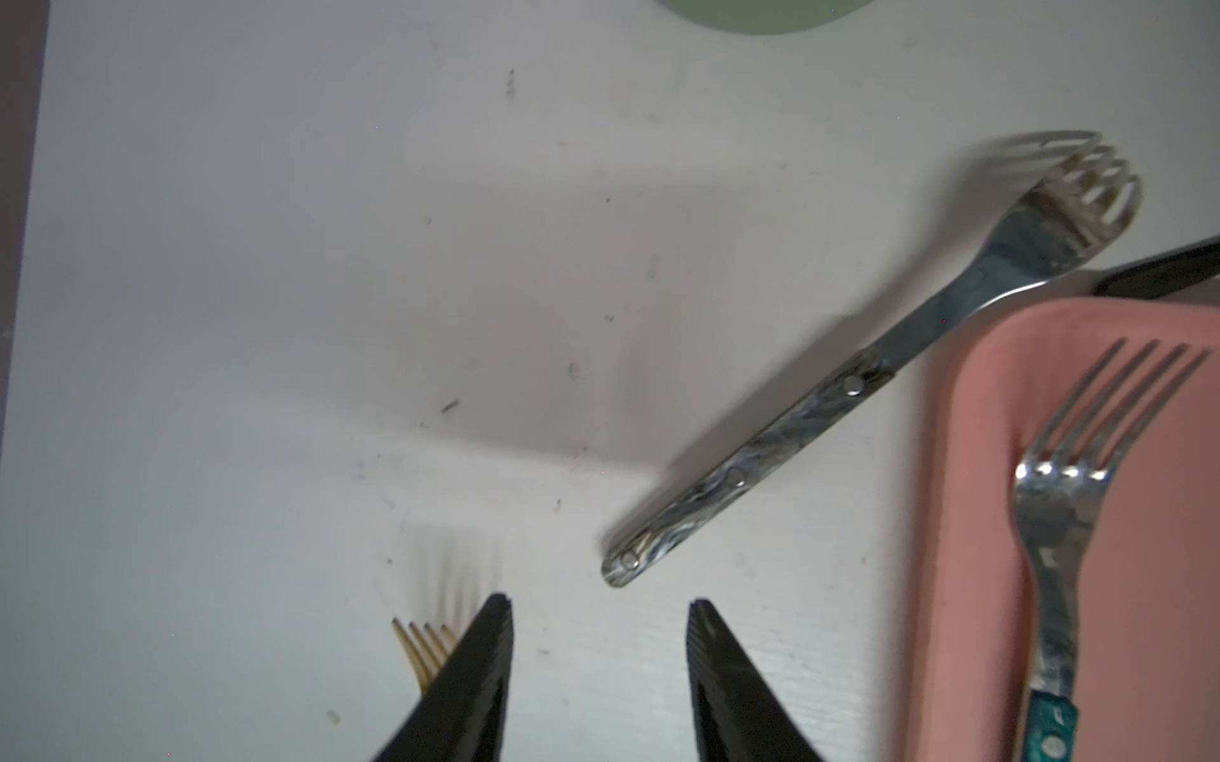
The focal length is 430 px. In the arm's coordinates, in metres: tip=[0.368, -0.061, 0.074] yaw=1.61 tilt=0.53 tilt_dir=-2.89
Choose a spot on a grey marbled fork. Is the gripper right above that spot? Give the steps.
Grey marbled fork: at (826, 402)
Going straight down, the gripper lands at: (623, 530)
Offset right in the image ≈ 0.066 m
Offset up in the image ≈ 0.042 m
Image right, in the arm's axes = (cos(yaw), sin(yaw)) = (cos(1.61), sin(1.61)) = (-0.039, 0.999)
Image up, in the arm's axes = (-sin(yaw), cos(yaw)) = (-0.999, -0.039)
Move = offset right × image right + offset up × image up = 0.066 × (-0.039, 0.999) + 0.042 × (-0.999, -0.039) = (-0.045, 0.064) m
Goal = tip + move = (0.368, -0.061) + (-0.045, 0.064) = (0.323, 0.003) m
Distance to move = √((-0.045)² + 0.064²) = 0.078 m
Lined up (within 0.02 m)? 0.078 ≥ 0.02, so no
